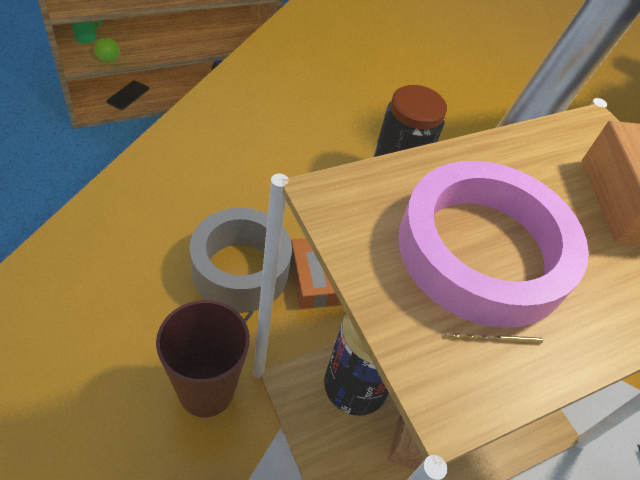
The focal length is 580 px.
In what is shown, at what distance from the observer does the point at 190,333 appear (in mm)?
534

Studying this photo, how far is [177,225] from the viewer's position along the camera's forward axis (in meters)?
0.691

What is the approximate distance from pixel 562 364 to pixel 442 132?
23.54 inches

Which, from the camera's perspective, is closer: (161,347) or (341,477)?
(161,347)

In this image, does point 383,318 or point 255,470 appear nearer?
point 383,318

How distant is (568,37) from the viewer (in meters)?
0.565

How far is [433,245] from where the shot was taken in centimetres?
31.7

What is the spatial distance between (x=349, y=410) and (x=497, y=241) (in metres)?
0.272

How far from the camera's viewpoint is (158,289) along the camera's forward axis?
63.5 cm

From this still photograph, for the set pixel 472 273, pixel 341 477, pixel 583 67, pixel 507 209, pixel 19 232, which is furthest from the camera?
pixel 19 232

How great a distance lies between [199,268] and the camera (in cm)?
60.2

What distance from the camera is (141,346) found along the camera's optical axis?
59.2 centimetres

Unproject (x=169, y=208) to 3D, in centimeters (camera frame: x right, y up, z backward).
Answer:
(-18.4, 3.9, -70.6)

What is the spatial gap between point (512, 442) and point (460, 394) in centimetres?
33.1

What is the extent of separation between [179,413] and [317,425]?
133mm

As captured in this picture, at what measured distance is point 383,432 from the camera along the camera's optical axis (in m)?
0.563

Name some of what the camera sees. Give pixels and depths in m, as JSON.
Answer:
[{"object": "cup", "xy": [203, 354], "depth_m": 0.567}]

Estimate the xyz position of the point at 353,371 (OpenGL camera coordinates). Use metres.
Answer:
(0.029, -0.114, -0.499)
